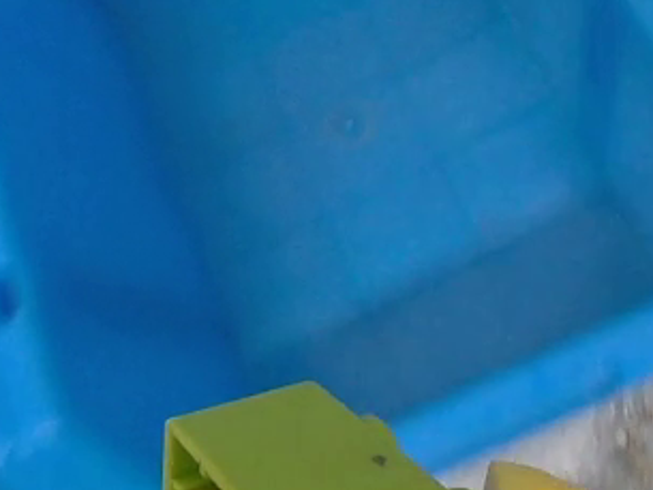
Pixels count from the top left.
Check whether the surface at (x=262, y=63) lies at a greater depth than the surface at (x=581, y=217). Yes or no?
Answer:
yes
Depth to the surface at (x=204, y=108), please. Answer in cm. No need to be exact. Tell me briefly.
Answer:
Depth: 29cm.
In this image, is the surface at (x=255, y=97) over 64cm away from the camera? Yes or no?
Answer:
no
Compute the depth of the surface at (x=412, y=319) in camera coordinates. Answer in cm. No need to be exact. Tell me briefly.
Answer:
About 26cm from the camera.
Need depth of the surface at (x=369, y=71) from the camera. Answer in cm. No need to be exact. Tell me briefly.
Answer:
Roughly 28cm.
